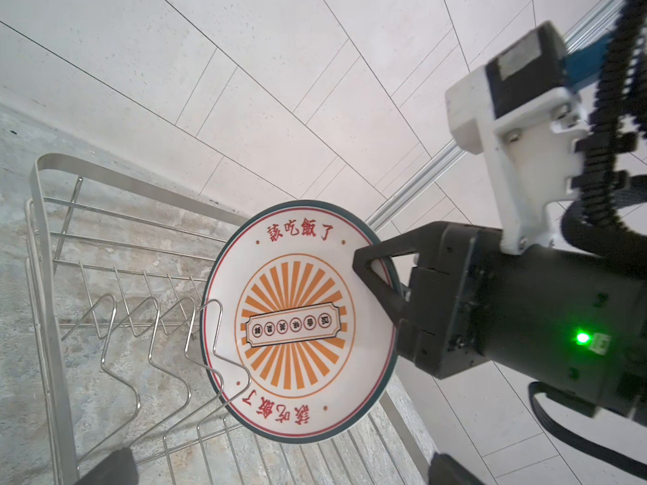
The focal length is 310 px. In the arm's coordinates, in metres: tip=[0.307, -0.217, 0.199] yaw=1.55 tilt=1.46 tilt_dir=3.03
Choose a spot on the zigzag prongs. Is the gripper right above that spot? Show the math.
Zigzag prongs: at (154, 338)
Going straight down, the gripper lands: below the picture
Gap right in the picture ≈ -0.019 m
Gap up in the picture ≈ 0.166 m
Picture right, in the arm's axes = (cos(yaw), sin(yaw)) = (cos(1.55), sin(1.55)) = (0.021, 1.000)
Picture up, in the arm's axes = (-sin(yaw), cos(yaw)) = (-1.000, 0.021)
Move = gap right * picture right + gap up * picture up = -0.019 * (0.021, 1.000) + 0.166 * (-1.000, 0.021) = (-0.166, -0.016) m
Target = tip + move = (0.307, -0.217) + (-0.166, -0.016) = (0.141, -0.233) m
Distance to move = sqrt((-0.166)^2 + (-0.016)^2) = 0.167 m
Lined up (within 0.02 m)? 0.167 >= 0.02, so no
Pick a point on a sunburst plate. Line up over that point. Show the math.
Sunburst plate: at (295, 323)
Going straight down, the gripper lands: below the picture
Gap right in the picture ≈ 0.069 m
Gap up in the picture ≈ 0.164 m
Picture right, in the arm's axes = (cos(yaw), sin(yaw)) = (cos(1.55), sin(1.55)) = (0.021, 1.000)
Picture up, in the arm's axes = (-sin(yaw), cos(yaw)) = (-1.000, 0.021)
Move = gap right * picture right + gap up * picture up = 0.069 * (0.021, 1.000) + 0.164 * (-1.000, 0.021) = (-0.163, 0.072) m
Target = tip + move = (0.307, -0.217) + (-0.163, 0.072) = (0.144, -0.145) m
Distance to move = sqrt((-0.163)^2 + 0.072^2) = 0.178 m
Lined up before the move (within 0.02 m)? 0.178 >= 0.02, so no
